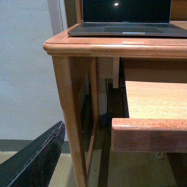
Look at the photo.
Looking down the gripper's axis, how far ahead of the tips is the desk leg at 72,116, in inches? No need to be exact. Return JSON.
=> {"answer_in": 10}
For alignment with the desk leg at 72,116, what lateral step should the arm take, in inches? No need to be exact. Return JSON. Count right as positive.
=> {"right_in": -5}
